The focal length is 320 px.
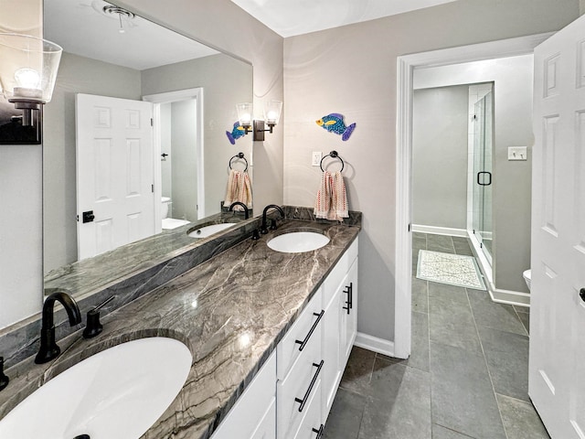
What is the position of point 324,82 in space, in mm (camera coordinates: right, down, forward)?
(235, -988, 2320)

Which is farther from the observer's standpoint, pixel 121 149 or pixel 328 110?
pixel 328 110

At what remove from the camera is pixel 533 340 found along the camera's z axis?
173cm

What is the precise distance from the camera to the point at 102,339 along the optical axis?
945mm

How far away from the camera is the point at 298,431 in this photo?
1.18m

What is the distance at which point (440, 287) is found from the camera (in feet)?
10.9

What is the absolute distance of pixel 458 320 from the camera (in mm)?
2676

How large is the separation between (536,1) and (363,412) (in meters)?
2.40

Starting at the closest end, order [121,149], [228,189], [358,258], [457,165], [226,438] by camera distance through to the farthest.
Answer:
[226,438] → [121,149] → [228,189] → [358,258] → [457,165]

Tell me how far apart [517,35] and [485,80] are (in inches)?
81.0

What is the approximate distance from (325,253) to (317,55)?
4.96 ft

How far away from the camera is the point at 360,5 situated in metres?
1.95

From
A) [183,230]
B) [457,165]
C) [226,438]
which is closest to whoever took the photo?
[226,438]

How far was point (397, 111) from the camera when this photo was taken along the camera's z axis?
82.4 inches

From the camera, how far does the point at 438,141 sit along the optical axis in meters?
5.22

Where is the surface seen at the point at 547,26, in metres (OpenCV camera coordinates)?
(1.36, -1.03, 1.71)

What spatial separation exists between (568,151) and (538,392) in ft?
4.09

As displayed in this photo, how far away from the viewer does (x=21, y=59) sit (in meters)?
0.83

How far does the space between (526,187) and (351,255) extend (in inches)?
74.7

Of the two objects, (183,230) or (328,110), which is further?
(328,110)

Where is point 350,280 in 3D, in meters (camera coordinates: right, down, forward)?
(0.37, 0.39, 2.07)

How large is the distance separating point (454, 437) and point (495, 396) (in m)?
0.45

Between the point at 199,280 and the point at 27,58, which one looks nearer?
the point at 27,58
